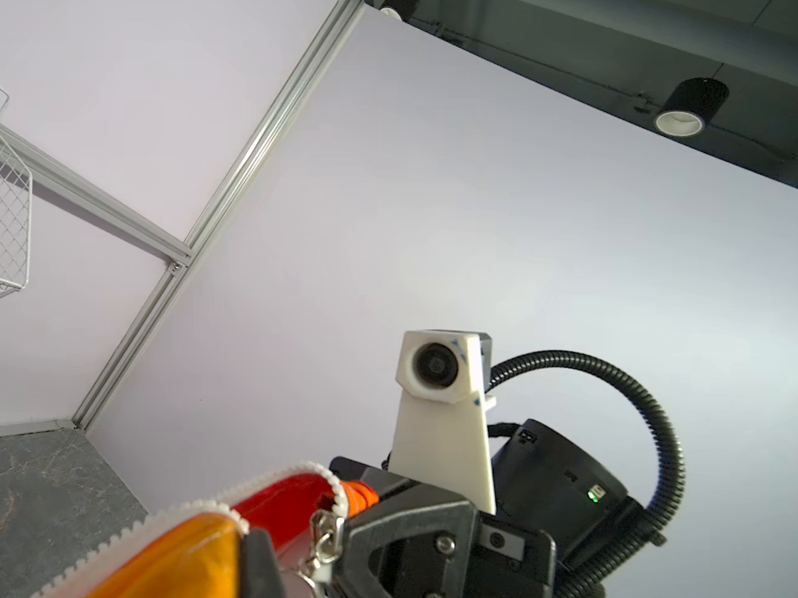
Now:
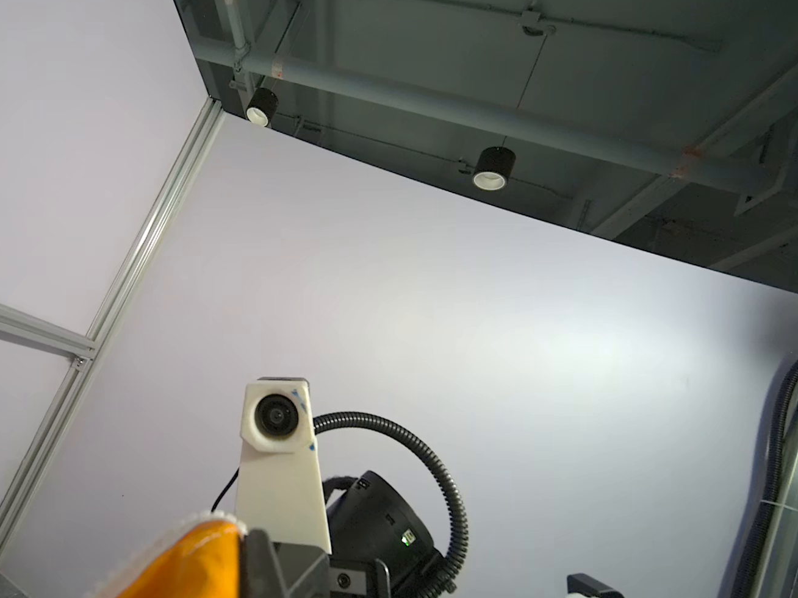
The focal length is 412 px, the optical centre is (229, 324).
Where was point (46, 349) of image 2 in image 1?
[147, 249]
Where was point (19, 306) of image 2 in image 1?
[128, 201]
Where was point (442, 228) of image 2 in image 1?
[619, 172]
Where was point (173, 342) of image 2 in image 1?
[270, 261]
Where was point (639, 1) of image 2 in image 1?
out of view
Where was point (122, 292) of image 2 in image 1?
[224, 202]
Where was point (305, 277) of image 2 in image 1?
[429, 211]
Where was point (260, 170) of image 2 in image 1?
[397, 79]
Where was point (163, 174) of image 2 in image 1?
[285, 74]
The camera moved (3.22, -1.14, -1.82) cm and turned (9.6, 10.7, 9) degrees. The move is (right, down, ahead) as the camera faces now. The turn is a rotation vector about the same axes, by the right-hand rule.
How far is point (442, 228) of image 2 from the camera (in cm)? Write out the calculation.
In image 1: (619, 172)
Lens distortion: small, but non-square pixels can throw off triangulation
Estimated depth ≈ 75.4 cm
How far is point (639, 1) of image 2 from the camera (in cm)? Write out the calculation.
In image 1: out of view, so can't triangulate
Estimated depth ≈ 200.3 cm
